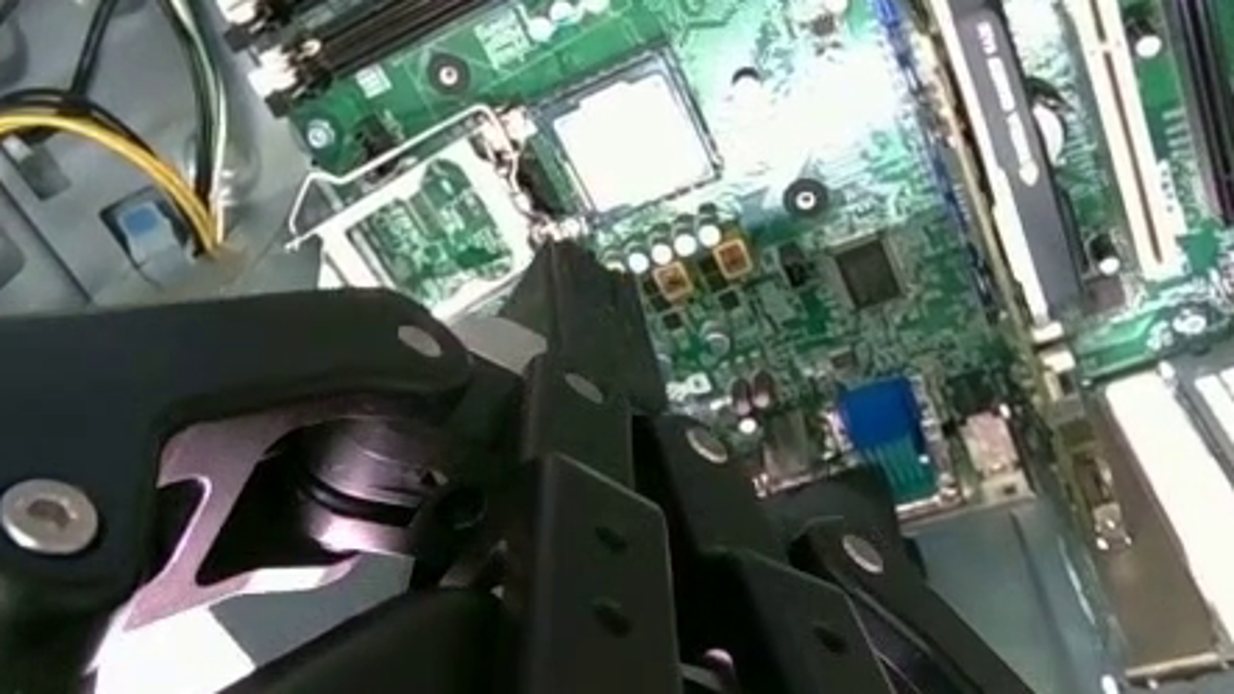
the cpu at pixel (628,140) width (real): 0.037 meters.
the cpu at pixel (628,140) camera range: 0.304 meters.
